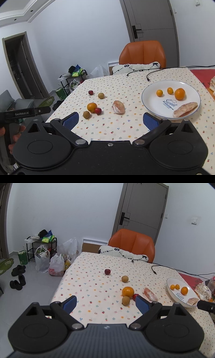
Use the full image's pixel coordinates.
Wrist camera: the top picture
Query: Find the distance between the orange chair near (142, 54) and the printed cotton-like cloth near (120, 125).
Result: About 0.821 metres, straight-line.
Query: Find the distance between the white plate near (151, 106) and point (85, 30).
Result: About 1.855 metres, straight-line.
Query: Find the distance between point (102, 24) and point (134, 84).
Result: About 1.551 metres, straight-line.
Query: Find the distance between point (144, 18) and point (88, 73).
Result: About 1.542 metres, straight-line.
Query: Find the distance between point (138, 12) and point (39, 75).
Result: About 2.718 metres, straight-line.
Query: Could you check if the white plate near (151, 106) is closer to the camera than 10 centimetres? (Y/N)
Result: N.
